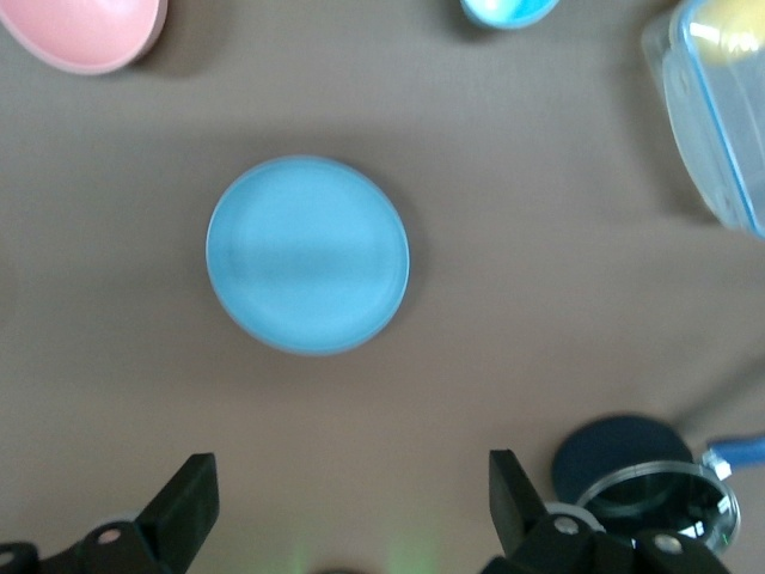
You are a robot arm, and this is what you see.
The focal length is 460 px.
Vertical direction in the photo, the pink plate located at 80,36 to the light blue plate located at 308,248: down.
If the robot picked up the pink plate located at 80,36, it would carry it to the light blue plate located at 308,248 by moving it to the right in the frame.
